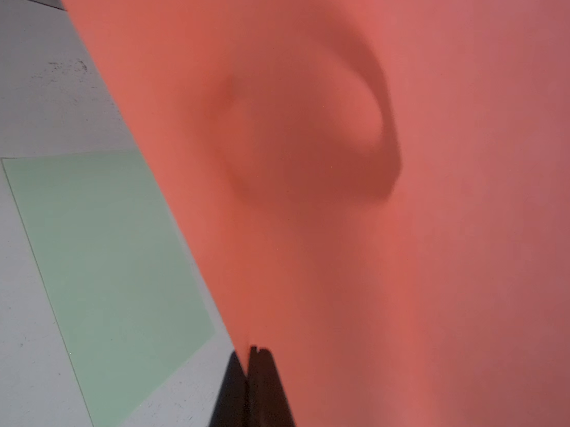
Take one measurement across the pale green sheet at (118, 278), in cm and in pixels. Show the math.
Actual size ≈ 29.6 cm
Edge pixels: (75, 154), (156, 387)
Size in the image = √((156 - 75)² + (387 - 154)²) = 247 px
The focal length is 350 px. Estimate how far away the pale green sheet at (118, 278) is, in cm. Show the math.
Depth = focal length × actual size / size in the image = 350 × 29.6 / 247 = 41.9 cm
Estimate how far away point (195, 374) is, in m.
0.476
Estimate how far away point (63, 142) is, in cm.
45.8
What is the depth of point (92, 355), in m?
0.379
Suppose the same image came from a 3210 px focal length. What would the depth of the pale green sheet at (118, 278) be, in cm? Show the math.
Depth = focal length × actual size / size in the image = 3210 × 29.6 / 247 = 384.7 cm
